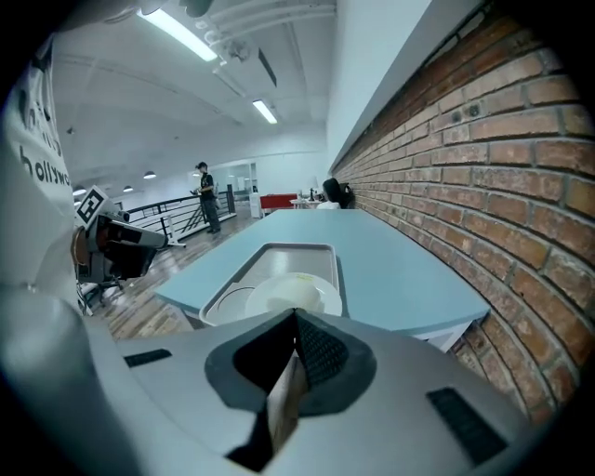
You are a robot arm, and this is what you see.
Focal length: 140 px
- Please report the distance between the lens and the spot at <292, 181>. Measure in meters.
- about 4.304 meters
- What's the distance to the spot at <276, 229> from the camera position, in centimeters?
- about 71.0 centimeters
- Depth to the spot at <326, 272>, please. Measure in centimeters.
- about 32.3 centimeters
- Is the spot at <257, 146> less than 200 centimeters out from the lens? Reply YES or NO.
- NO
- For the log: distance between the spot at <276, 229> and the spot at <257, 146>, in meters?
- about 4.474 meters
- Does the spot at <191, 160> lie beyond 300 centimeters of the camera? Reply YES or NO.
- YES
